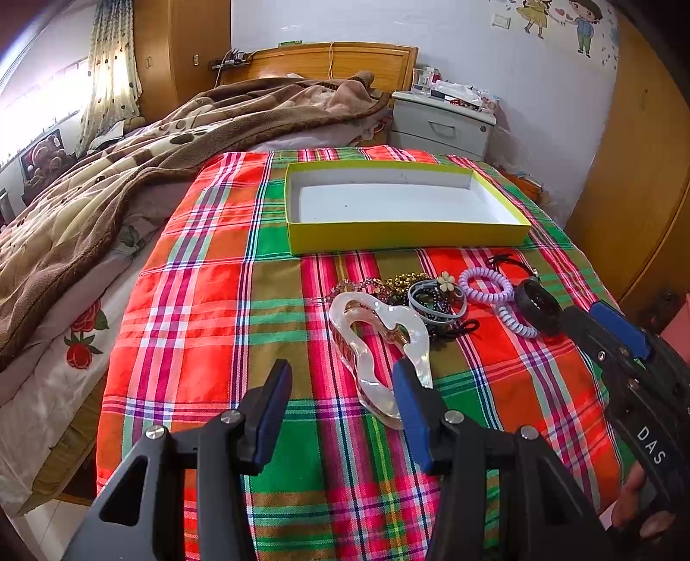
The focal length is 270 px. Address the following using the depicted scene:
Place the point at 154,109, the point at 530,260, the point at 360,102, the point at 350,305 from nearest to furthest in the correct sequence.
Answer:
the point at 350,305, the point at 530,260, the point at 360,102, the point at 154,109

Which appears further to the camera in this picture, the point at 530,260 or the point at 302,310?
the point at 530,260

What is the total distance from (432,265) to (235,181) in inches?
11.48

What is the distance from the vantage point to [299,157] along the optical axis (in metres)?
0.395

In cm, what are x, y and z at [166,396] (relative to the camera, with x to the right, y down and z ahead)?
(-11.8, 6.7, 14.2)

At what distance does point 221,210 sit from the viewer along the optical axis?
0.951 feet

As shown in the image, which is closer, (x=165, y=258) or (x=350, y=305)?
(x=350, y=305)

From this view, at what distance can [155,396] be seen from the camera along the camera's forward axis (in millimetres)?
141

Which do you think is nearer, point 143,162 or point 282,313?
point 282,313

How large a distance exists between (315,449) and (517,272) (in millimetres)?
262

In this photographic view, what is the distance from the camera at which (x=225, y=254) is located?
239 mm

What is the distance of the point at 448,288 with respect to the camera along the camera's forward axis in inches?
7.89

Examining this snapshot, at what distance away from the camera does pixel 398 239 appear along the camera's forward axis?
241 mm

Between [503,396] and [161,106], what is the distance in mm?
2446

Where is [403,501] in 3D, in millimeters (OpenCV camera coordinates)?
(35, 115, 114)

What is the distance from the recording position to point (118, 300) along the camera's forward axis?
1.090ft

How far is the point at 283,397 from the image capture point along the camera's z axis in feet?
0.337

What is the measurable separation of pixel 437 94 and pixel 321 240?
42.45 inches

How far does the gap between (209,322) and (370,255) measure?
0.151 metres

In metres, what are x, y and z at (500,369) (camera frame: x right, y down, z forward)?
(0.119, 0.054, 0.168)

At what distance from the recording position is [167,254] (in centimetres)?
23.3

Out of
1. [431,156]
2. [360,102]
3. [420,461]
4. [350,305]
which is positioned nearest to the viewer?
[420,461]

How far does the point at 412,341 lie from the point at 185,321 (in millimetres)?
169
